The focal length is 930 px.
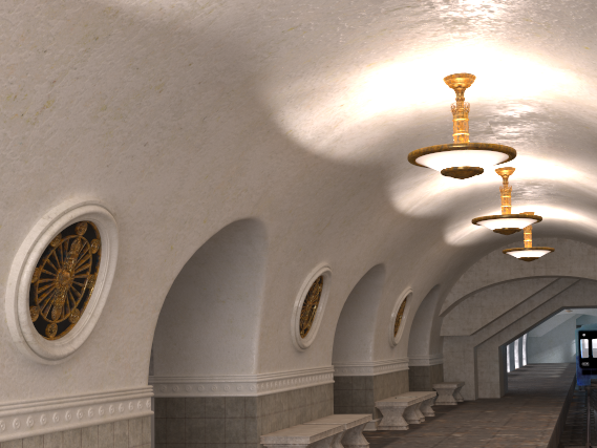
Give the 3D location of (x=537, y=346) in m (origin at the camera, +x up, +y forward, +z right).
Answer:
(-7.84, 58.27, 15.29)

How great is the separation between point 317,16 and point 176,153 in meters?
1.59

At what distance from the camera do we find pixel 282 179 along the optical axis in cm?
947

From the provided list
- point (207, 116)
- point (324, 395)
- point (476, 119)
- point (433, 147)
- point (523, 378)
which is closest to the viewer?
point (207, 116)

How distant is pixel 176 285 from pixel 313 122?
321 centimetres

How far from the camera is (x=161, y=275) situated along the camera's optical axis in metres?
8.24

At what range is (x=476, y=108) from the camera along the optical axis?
9.81 m

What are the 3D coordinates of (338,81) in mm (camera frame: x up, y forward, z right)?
(1229, 8103, 349)

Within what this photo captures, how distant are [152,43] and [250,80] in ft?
4.38

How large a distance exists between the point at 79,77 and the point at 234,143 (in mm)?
2351

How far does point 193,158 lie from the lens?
7.70m

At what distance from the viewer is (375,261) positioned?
14742 millimetres

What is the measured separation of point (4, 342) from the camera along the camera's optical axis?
20.7 ft

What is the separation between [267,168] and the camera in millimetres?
8964

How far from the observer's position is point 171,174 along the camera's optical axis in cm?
758

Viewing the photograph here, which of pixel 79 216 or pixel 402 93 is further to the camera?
pixel 402 93

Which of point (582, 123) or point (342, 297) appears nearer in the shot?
point (582, 123)

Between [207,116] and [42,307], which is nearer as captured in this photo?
[42,307]

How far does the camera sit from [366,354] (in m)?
16.6

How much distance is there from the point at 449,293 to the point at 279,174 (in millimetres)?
14197

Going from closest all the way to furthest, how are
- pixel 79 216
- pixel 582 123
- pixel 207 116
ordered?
pixel 79 216 → pixel 207 116 → pixel 582 123

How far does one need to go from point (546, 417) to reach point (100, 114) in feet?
46.3

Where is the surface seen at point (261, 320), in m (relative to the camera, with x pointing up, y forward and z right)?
(-1.13, 10.90, -0.43)
